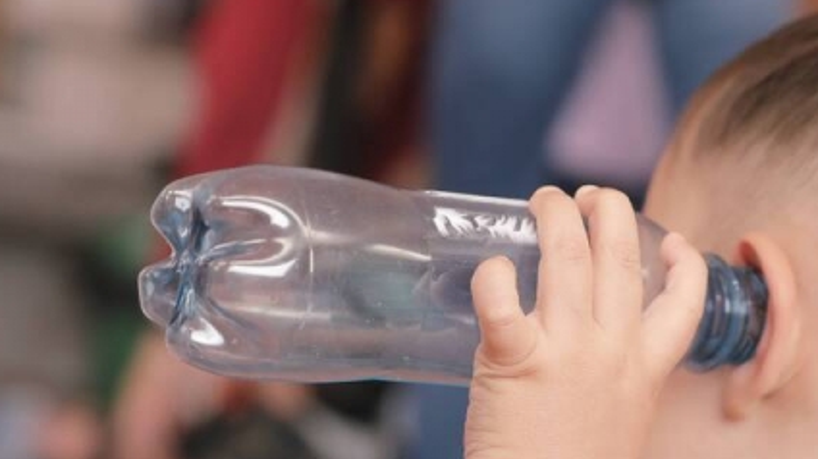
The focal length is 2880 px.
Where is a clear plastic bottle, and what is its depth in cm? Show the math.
Location: (367, 276)
Endpoints: (153, 265), (766, 299)
Size in pixels = √((766 - 153)² + (299 - 265)²) = 614 px
Actual size ≈ 17.5 cm
Distance = focal length · actual size / size in pixels = 2880 · 17.5 / 614 = 82.1 cm
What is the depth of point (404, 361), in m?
0.834
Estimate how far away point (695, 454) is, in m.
0.874
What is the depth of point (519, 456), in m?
0.798
